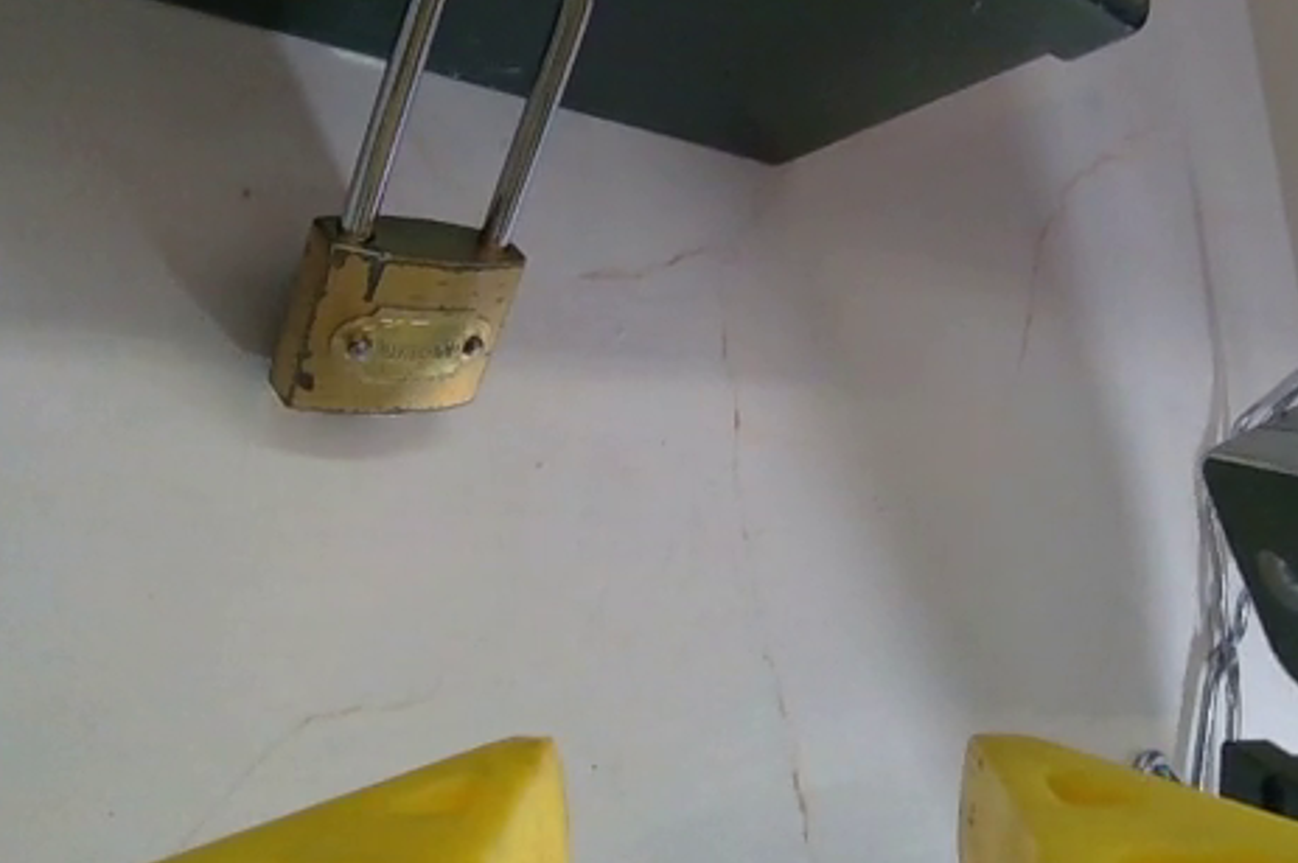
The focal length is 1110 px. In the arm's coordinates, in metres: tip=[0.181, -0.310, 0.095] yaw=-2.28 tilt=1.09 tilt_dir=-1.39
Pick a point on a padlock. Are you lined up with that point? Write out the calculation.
Padlock: pixel (402, 318)
Where the gripper would land if lowered straight down: (278, 773)
Error right in the image ≈ 0.000 m
Error up in the image ≈ 0.059 m
Image right, in the arm's axes = (cos(yaw), sin(yaw)) = (cos(-2.28), sin(-2.28)) = (-0.651, -0.759)
Image up, in the arm's axes = (-sin(yaw), cos(yaw)) = (0.759, -0.651)
Move = error right × image right + error up × image up = 0.000 × (-0.651, -0.759) + 0.059 × (0.759, -0.651) = (0.045, -0.038) m
Target = tip + move = (0.181, -0.310) + (0.045, -0.038) = (0.226, -0.348) m
Length of the move = √(0.045² + (-0.038)²) = 0.059 m
Lined up (within 0.02 m)? 0.059 ≥ 0.02, so no
